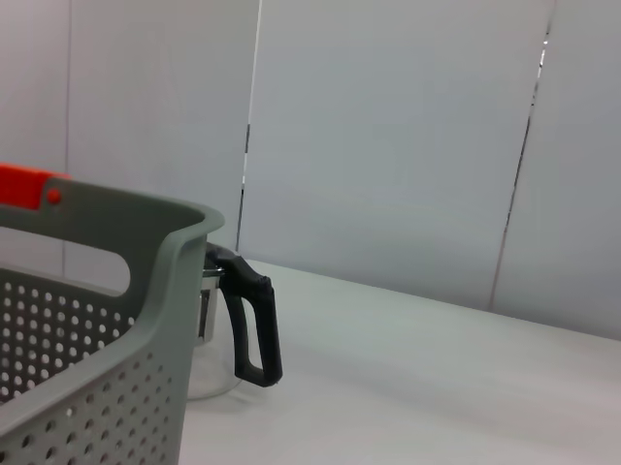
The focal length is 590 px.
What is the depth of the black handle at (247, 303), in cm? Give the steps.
Real span ~ 11.4 cm
Edges: (235, 254), (268, 386)
Apparent span = sqrt((268 - 235)**2 + (386 - 254)**2) = 136 px
Distance = focal length * real span / apparent span = 590 * 11.4 / 136 = 49.5 cm
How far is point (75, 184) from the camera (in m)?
0.346
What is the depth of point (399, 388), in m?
0.570
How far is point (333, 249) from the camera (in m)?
0.887
